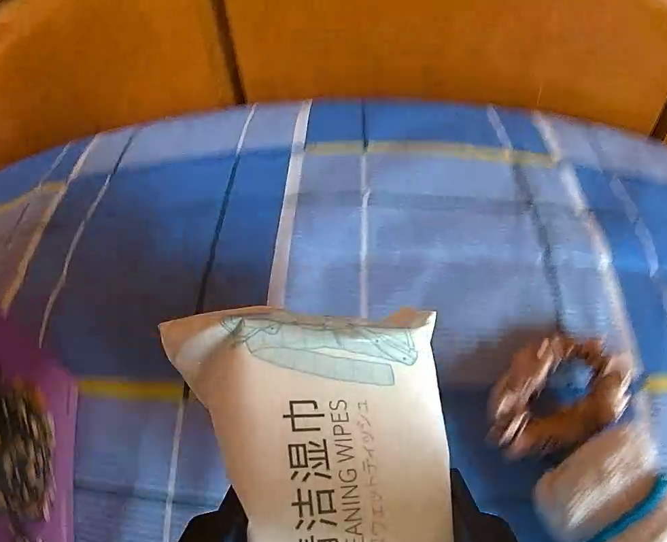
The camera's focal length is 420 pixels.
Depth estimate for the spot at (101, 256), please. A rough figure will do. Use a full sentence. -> The picture puts the spot at (101, 256) at a depth of 217 millimeters.
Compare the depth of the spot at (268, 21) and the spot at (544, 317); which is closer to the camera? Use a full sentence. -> From the camera's viewpoint, the closer of the spot at (268, 21) and the spot at (544, 317) is the spot at (544, 317).
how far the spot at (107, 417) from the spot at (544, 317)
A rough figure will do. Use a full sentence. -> The estimated distance from the spot at (544, 317) to the spot at (107, 417) is 209 millimeters.
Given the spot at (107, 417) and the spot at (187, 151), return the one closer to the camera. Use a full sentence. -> Measured from the camera, the closer of the spot at (107, 417) and the spot at (187, 151) is the spot at (107, 417).
